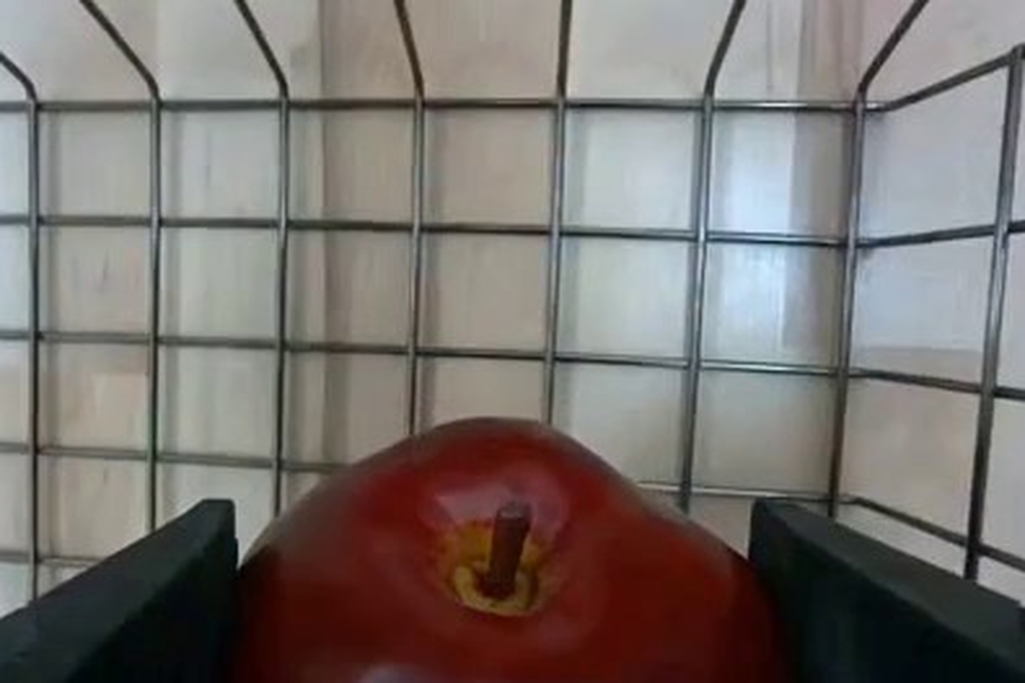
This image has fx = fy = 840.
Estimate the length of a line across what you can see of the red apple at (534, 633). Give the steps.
True size ≈ 5.8 cm
Opposite edges: (242, 633), (777, 633)
Size in pixels = 777 - 242 = 535 px
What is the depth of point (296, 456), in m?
0.180
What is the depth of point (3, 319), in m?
0.186
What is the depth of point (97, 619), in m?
0.072
